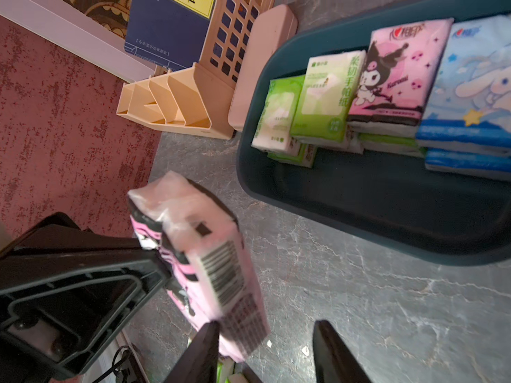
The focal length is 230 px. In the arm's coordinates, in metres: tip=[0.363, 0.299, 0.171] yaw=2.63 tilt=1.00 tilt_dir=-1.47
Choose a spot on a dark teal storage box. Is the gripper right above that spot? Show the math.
Dark teal storage box: at (452, 219)
Going straight down, the gripper lands at: (380, 305)
Offset right in the image ~ 0.062 m
Offset up in the image ~ 0.063 m
Image right, in the arm's axes = (cos(yaw), sin(yaw)) = (cos(2.63), sin(2.63)) = (-0.872, 0.490)
Image up, in the arm's axes = (-sin(yaw), cos(yaw)) = (-0.490, -0.872)
Move = offset right * image right + offset up * image up = 0.062 * (-0.872, 0.490) + 0.063 * (-0.490, -0.872) = (-0.085, -0.025) m
New position = tip + move = (0.363, 0.299) + (-0.085, -0.025) = (0.278, 0.274) m
Distance to move = sqrt((-0.085)**2 + (-0.025)**2) = 0.089 m
Lined up (within 0.02 m)? 0.089 >= 0.02, so no
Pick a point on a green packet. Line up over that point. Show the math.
Green packet: at (332, 72)
Going straight down, the gripper lands at: (380, 305)
Offset right in the image ~ 0.003 m
Offset up in the image ~ 0.186 m
Image right, in the arm's axes = (cos(yaw), sin(yaw)) = (cos(2.63), sin(2.63)) = (-0.872, 0.490)
Image up, in the arm's axes = (-sin(yaw), cos(yaw)) = (-0.490, -0.872)
Move = offset right * image right + offset up * image up = 0.003 * (-0.872, 0.490) + 0.186 * (-0.490, -0.872) = (-0.094, -0.161) m
New position = tip + move = (0.363, 0.299) + (-0.094, -0.161) = (0.269, 0.138) m
Distance to move = sqrt((-0.094)**2 + (-0.161)**2) = 0.186 m
Lined up before the move (within 0.02 m)? 0.186 >= 0.02, so no
